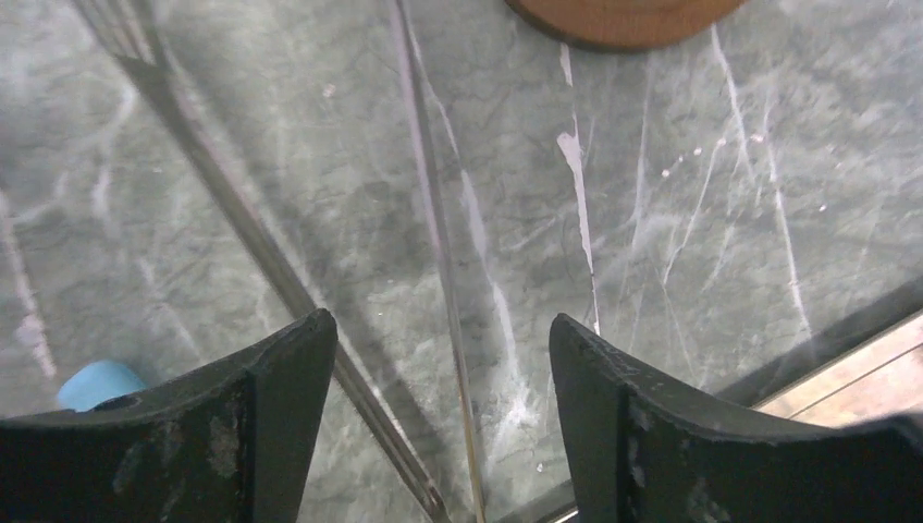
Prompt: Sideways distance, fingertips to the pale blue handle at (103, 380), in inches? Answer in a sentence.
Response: To be in line with the pale blue handle at (103, 380), the fingertips should slide 5.2 in to the left.

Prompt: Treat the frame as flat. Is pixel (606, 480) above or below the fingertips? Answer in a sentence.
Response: In the frame, pixel (606, 480) is below the fingertips.

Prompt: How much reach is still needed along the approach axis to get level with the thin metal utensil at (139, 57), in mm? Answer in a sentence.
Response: Ignoring sideways offset, the thin metal utensil at (139, 57) is ahead of the fingertips along the tool axis by 84 mm.

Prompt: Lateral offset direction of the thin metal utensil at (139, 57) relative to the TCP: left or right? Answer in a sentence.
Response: Aligning the TCP with the thin metal utensil at (139, 57) requires a shift to the left.

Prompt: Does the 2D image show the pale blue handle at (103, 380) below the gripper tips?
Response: Yes.

